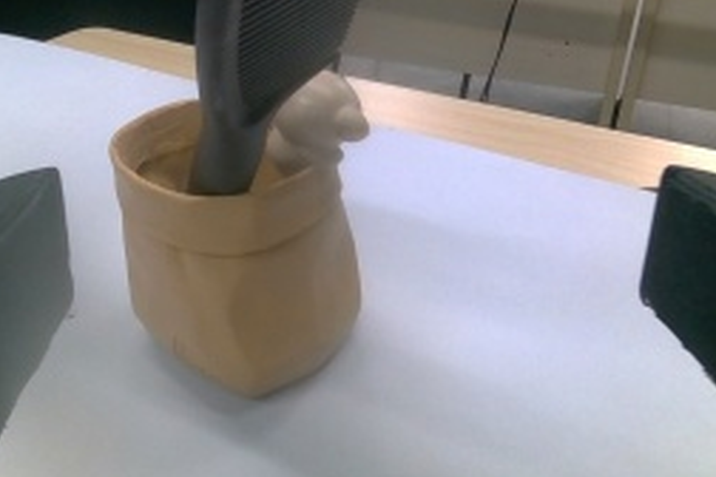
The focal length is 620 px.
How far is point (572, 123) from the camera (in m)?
0.408
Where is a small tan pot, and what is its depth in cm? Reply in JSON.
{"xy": [240, 259], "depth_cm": 18.0}
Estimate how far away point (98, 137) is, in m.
0.377
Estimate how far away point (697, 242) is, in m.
0.084
